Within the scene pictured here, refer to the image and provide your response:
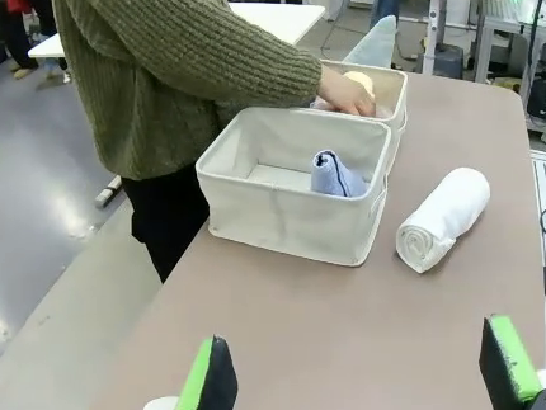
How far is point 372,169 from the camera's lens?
84.1 centimetres

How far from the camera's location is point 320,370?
0.587m

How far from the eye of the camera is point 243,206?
0.717 metres

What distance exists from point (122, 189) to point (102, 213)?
203mm

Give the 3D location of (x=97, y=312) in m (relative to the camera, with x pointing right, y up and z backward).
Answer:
(-0.725, -0.437, -1.763)

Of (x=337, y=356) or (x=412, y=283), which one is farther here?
(x=412, y=283)

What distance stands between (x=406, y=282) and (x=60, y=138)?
282.7 cm

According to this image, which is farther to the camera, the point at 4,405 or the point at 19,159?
the point at 19,159

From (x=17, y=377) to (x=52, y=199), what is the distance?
112.3 cm

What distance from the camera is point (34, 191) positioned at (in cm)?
245.8

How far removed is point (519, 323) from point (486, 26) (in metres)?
2.121

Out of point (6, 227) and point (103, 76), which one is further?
point (6, 227)

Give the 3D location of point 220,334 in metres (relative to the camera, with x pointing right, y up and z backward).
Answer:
(-0.077, -0.185, -0.640)

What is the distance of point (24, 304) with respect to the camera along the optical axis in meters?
1.824

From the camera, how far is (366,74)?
95.9 cm

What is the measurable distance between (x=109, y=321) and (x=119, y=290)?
6.57 inches

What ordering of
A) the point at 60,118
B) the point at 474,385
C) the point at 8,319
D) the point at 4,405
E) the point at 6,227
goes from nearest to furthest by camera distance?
1. the point at 474,385
2. the point at 4,405
3. the point at 8,319
4. the point at 6,227
5. the point at 60,118

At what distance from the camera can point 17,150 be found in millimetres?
2849

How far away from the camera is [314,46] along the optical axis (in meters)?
3.743

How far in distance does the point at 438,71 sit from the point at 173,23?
2.338m

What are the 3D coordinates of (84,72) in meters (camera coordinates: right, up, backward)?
(-0.338, 0.233, -0.753)

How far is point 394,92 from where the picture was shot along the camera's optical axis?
3.158 ft

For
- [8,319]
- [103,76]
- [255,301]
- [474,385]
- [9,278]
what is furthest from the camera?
[9,278]
